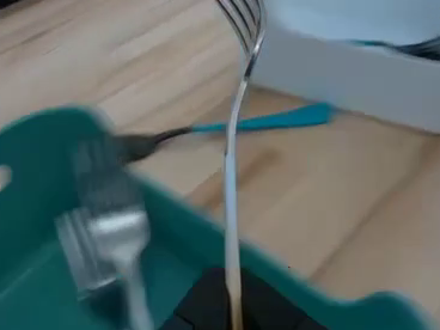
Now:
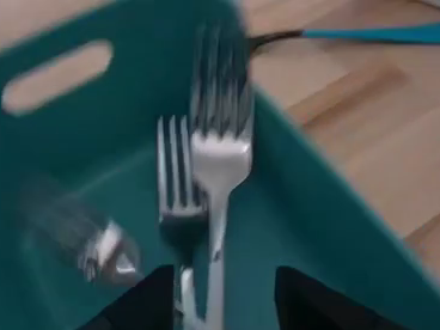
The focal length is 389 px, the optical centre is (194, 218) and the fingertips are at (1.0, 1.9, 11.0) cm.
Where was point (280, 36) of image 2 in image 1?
[175, 133]
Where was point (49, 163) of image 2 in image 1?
out of view
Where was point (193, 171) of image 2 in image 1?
[96, 249]
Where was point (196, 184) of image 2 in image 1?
[102, 259]
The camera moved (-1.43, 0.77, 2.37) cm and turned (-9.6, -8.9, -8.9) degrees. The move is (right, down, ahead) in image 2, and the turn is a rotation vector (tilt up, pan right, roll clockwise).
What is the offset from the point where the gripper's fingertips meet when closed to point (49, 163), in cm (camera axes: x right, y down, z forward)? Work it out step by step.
Same point in image 1: out of view, so can't triangulate
Depth by eye ≈ 18.1 cm
Right of the camera = (x − centre x) × depth ÷ focal length = (49 − 194) × 18.1 ÷ 389 = -6.7 cm
Down from the camera = (y − centre y) × depth ÷ focal length = (163 − 218) × 18.1 ÷ 389 = -2.6 cm
Offset = (right, down, depth) − fingertips = (-6.7, -2.6, 18.1) − (1.0, 1.9, 11.0) = (-7.7, -4.5, 7.1) cm
Between the fingers? no
